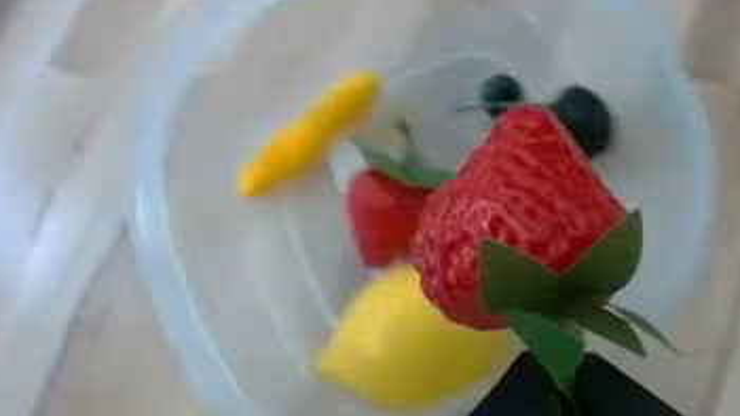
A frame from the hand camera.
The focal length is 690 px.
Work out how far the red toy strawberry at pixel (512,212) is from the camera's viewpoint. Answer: 9.8cm
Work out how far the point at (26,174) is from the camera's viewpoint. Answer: 31.1cm
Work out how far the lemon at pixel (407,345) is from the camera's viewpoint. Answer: 19.1cm
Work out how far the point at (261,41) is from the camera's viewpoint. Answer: 30.1cm
